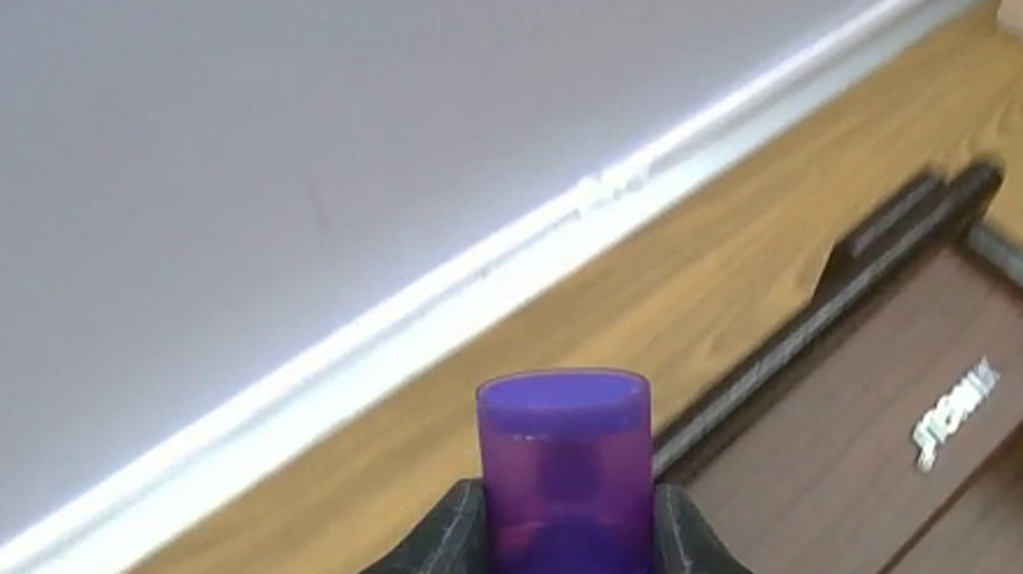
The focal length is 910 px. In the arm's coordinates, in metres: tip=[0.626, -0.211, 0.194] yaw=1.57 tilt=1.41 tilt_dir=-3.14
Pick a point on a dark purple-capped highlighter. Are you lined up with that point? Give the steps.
Dark purple-capped highlighter: at (563, 433)
Going straight down, the gripper lands at: (573, 506)
Gap right in the image ≈ 0.000 m
Gap up in the image ≈ 0.002 m
Image right, in the arm's axes = (cos(yaw), sin(yaw)) = (cos(1.57), sin(1.57)) = (0.001, 1.000)
Image up, in the arm's axes = (-sin(yaw), cos(yaw)) = (-1.000, 0.001)
Move = gap right × image right + gap up × image up = 0.000 × (0.001, 1.000) + 0.002 × (-1.000, 0.001) = (-0.002, 0.000) m
New position = tip + move = (0.626, -0.211) + (-0.002, 0.000) = (0.624, -0.211) m
Length of the move = √((-0.002)² + 0.000²) = 0.002 m
Lined up (within 0.02 m)? 0.002 < 0.02, so yes
